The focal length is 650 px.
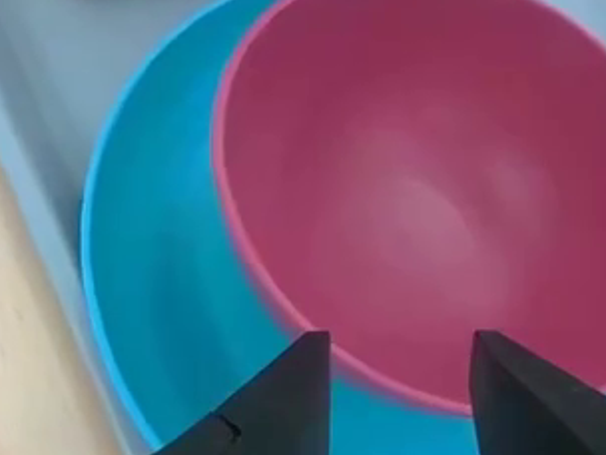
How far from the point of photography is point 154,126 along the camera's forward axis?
0.246 metres

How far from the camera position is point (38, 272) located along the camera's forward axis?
235mm

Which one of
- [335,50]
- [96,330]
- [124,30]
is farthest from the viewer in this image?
[124,30]

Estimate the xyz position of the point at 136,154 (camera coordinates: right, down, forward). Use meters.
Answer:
(-0.060, -0.026, 0.238)

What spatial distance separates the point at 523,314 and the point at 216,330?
11.4cm

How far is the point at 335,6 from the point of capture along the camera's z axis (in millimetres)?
228

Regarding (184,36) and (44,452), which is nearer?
(44,452)

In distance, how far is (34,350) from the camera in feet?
0.731

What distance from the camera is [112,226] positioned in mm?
225

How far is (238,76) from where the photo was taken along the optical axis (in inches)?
7.93

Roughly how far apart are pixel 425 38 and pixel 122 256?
13.9cm

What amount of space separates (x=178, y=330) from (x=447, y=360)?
9.7 centimetres

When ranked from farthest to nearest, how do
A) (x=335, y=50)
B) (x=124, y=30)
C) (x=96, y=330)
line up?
(x=124, y=30) > (x=335, y=50) > (x=96, y=330)

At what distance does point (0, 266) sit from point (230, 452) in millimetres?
195

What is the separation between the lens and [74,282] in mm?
214

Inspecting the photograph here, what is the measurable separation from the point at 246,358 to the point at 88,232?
0.232 ft

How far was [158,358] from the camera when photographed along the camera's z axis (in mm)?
223

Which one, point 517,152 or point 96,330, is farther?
point 517,152

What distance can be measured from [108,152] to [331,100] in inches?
3.34

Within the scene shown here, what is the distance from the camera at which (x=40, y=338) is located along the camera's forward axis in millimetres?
225

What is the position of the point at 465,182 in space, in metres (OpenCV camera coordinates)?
(0.068, -0.019, 0.266)

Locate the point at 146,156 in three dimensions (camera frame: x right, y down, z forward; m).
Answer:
(-0.058, -0.026, 0.243)

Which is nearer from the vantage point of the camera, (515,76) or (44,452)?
(44,452)
